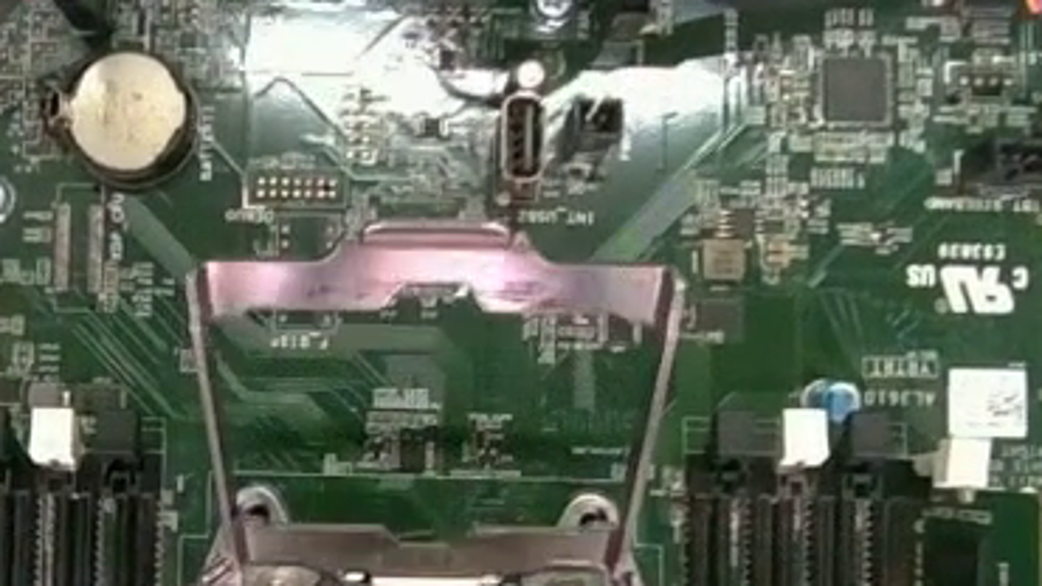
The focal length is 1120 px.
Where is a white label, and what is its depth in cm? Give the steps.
Location: (989, 398)
Endpoints: (947, 404), (1026, 404)
Span in pixels = 1026 - 947 = 79 px
Physical span ≈ 1.3 cm
Distance = focal length * physical span / span in pixels = 1120 * 1.3 / 79 = 18.4 cm
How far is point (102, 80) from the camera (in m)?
0.185
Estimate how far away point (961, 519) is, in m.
0.165
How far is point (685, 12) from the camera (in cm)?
19.0
